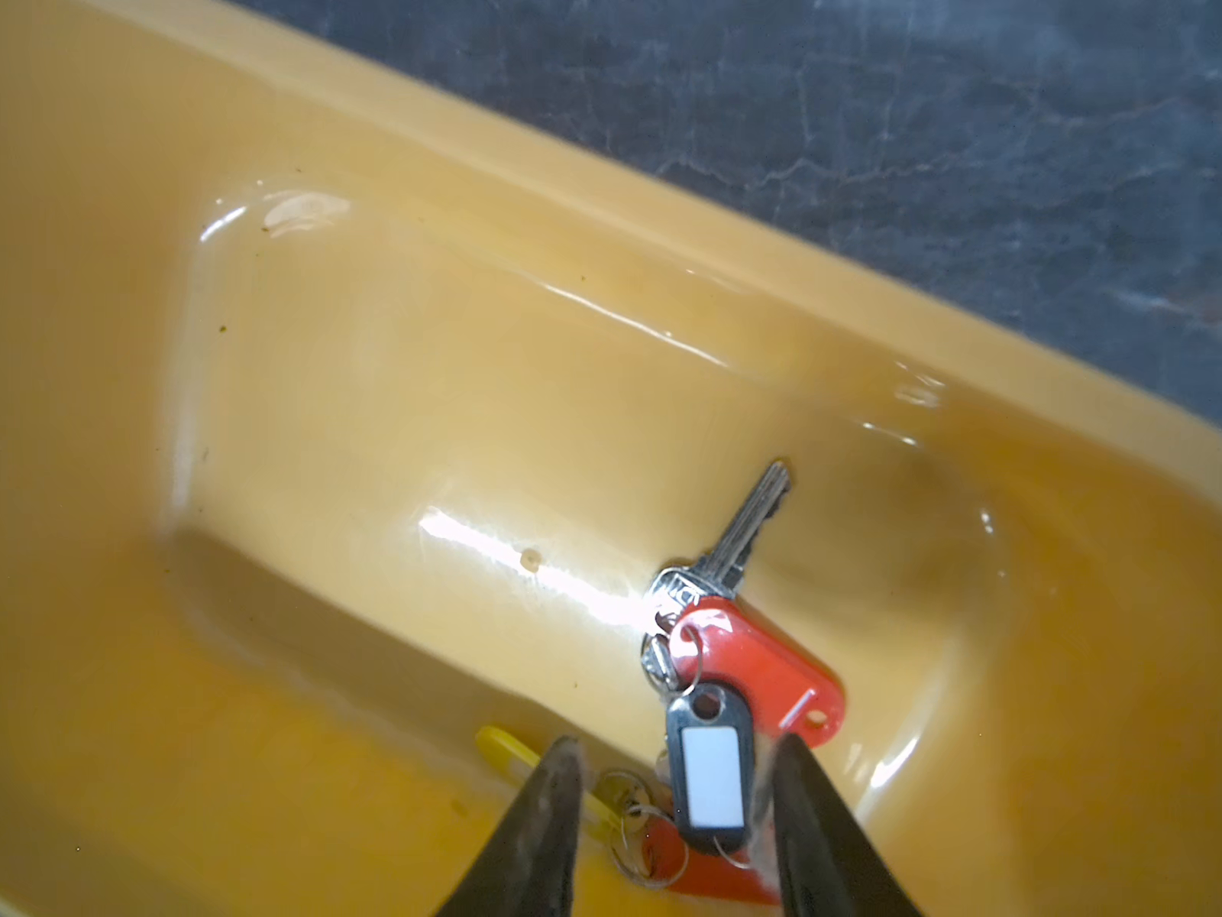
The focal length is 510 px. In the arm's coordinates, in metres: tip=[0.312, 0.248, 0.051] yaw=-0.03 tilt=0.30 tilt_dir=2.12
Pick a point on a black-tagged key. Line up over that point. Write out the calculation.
Black-tagged key: pixel (709, 720)
Where the gripper would land: (705, 640)
Gap right in the picture ≈ 0.003 m
Gap up in the picture ≈ -0.020 m
Picture right, in the arm's axes = (cos(yaw), sin(yaw)) = (cos(-0.03), sin(-0.03)) = (1.000, -0.030)
Picture up, in the arm's axes = (-sin(yaw), cos(yaw)) = (0.030, 1.000)
Move = gap right · picture right + gap up · picture up = 0.003 · (1.000, -0.030) + (-0.020) · (0.030, 1.000) = (0.002, -0.020) m
Goal = tip + move = (0.312, 0.248) + (0.002, -0.020) = (0.314, 0.228) m
Distance to move = √(0.002² + (-0.020)²) = 0.02010 m
Already lined up (within 0.02 m)? 0.02010 ≥ 0.02, so no
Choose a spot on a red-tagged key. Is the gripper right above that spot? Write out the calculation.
Red-tagged key: pixel (796, 698)
Where the gripper would land: (705, 640)
Gap right in the picture ≈ 0.023 m
Gap up in the picture ≈ -0.013 m
Picture right, in the arm's axes = (cos(yaw), sin(yaw)) = (cos(-0.03), sin(-0.03)) = (1.000, -0.030)
Picture up, in the arm's axes = (-sin(yaw), cos(yaw)) = (0.030, 1.000)
Move = gap right · picture right + gap up · picture up = 0.023 · (1.000, -0.030) + (-0.013) · (0.030, 1.000) = (0.023, -0.014) m
Goal = tip + move = (0.312, 0.248) + (0.023, -0.014) = (0.335, 0.234) m
Distance to move = √(0.023² + (-0.014)²) = 0.027 m
Lined up (within 0.02 m)? 0.027 ≥ 0.02, so no
